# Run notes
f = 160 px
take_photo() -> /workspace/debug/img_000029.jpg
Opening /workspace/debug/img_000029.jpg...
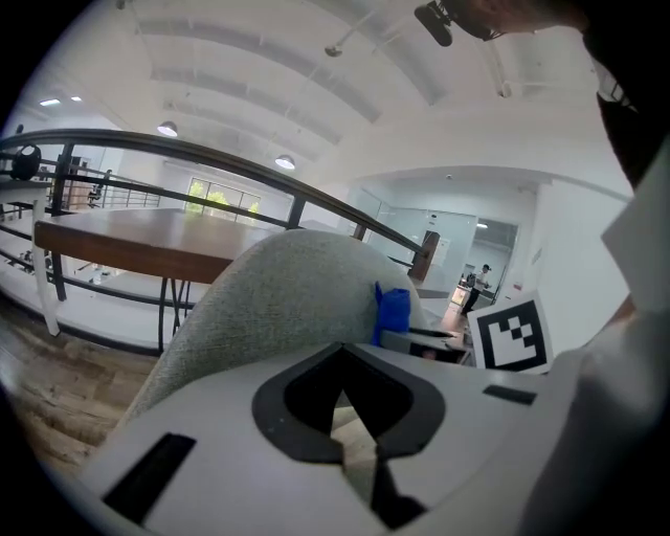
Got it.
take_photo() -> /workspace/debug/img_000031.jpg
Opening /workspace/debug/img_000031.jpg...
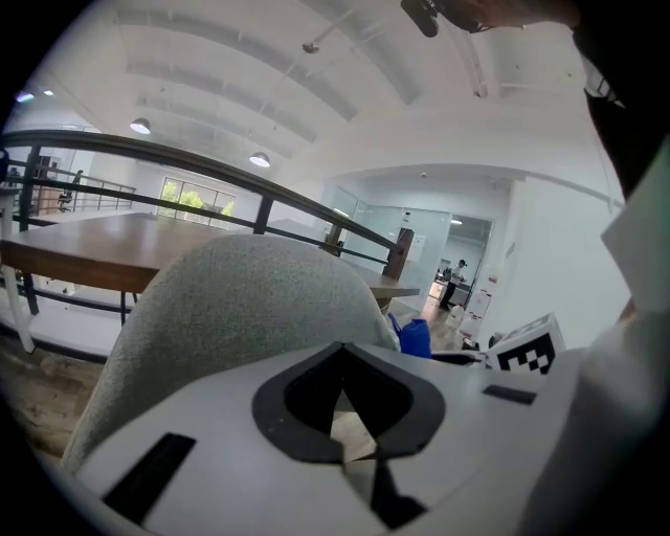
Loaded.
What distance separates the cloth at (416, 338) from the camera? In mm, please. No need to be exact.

around 193 mm

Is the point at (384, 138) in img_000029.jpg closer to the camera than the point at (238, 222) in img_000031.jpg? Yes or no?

no

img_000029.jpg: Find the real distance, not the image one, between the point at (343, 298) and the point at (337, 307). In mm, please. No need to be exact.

around 12 mm

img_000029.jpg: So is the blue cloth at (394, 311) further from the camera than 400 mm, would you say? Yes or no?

no

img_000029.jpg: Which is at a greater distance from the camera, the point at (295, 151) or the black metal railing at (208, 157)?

the point at (295, 151)

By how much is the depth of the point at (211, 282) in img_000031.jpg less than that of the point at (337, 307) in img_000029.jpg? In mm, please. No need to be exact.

57 mm

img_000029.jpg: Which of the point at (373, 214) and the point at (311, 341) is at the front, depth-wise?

the point at (311, 341)

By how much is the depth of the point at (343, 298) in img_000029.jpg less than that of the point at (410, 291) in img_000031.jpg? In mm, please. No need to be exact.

361 mm

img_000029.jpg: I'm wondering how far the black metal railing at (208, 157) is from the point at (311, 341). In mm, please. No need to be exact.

around 821 mm

